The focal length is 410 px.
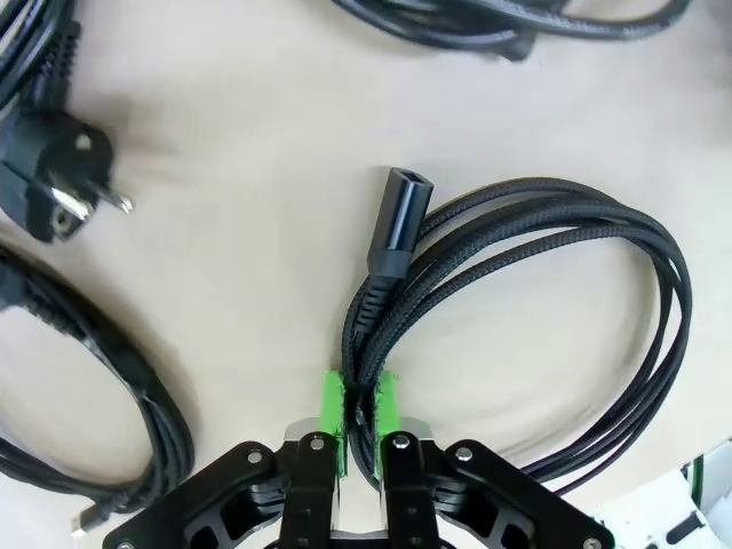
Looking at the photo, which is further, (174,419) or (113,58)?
(174,419)

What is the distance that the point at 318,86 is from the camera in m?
0.112

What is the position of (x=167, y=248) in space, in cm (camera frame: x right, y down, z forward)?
(-6.7, -1.2, 12.9)

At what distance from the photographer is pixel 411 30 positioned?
92mm

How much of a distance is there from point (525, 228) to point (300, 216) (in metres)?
0.074

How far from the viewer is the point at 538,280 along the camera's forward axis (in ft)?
0.505

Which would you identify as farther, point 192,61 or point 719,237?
point 719,237

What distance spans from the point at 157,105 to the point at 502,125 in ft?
0.361

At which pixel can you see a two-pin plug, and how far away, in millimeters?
(57, 172), 87 millimeters

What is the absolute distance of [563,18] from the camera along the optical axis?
8.1 cm

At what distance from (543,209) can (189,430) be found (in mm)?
167

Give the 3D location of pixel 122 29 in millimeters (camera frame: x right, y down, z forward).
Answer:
(-74, -78, 94)

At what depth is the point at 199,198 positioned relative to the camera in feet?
0.404

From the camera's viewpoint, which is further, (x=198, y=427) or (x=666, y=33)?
(x=198, y=427)

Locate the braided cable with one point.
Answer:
[561, 229]

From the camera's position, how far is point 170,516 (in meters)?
0.077

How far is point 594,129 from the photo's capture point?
0.418ft

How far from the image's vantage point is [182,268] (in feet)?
0.437

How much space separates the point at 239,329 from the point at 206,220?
1.70 inches
